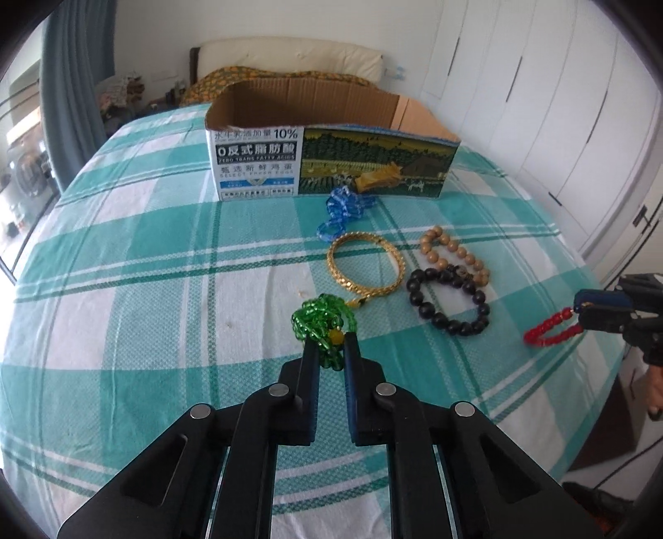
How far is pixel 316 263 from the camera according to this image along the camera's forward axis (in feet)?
0.683

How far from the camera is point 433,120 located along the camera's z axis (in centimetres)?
29.8

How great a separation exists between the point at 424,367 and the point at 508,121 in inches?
89.74

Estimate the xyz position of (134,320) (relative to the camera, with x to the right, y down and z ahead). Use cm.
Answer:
(-14.4, 3.4, 14.8)

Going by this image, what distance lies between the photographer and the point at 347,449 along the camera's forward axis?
122mm

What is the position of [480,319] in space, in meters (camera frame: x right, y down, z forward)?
(0.127, 0.038, 0.187)

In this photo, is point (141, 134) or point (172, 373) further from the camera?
point (141, 134)

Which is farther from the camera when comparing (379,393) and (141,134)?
(141,134)

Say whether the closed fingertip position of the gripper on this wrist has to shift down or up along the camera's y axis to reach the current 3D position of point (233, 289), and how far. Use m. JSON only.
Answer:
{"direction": "up", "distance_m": 0.024}

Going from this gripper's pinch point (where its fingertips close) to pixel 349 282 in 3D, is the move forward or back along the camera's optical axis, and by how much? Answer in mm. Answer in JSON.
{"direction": "forward", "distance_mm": 61}

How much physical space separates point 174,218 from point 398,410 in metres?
0.252

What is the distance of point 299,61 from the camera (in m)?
1.586

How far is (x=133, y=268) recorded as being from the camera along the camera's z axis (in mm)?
176

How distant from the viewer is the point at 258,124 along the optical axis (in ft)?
1.156

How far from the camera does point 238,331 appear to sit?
16.1cm

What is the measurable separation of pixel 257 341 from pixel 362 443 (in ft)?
0.362

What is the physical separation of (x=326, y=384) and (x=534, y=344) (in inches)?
7.99

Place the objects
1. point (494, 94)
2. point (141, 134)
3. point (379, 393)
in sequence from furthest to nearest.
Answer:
point (494, 94), point (141, 134), point (379, 393)

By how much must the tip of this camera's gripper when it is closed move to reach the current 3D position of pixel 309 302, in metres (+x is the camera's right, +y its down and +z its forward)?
(-0.010, -0.019, 0.009)

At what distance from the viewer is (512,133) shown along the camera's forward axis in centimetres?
142.5

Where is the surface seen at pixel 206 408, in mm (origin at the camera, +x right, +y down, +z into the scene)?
(-38, 41, 65)

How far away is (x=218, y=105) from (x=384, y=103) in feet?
0.892

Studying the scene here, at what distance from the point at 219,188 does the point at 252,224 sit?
0.186 feet

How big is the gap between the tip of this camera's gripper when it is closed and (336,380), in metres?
0.037

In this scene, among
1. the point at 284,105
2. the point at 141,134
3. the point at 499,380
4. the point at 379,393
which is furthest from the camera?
the point at 141,134

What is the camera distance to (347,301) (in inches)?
7.41

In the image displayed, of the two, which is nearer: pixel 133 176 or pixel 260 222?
pixel 260 222
